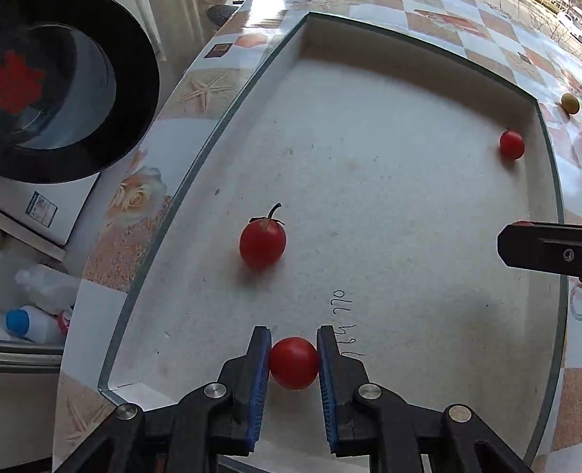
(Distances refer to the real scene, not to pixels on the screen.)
Q1. Please compute the straight-line distance between the spot at (247,68) and the spot at (234,257). Answer in a sentence.
A1. They're about 0.164 meters apart.

Q2. Tell me how far into the scene the spot at (415,322) sits, measured from the camera. Tell me briefly.
A2. 0.135 meters.

Q3. Please verify whether the lens is less than 0.76 meters from the spot at (115,44). Answer yes or no.
A3. yes

Q4. distance camera the spot at (226,103)
Tell me briefly.
A4. 0.198 meters, roughly.

Q5. Please determine whether the spot at (247,68) is closer to the camera than the spot at (374,293). Answer yes or no.
A5. no

Q6. The spot at (305,122) closer than 0.08 meters to the lens? Answer yes or no.
A6. no

Q7. please estimate depth for the spot at (234,257)
Answer in a sentence.
A7. Its depth is about 0.151 meters.

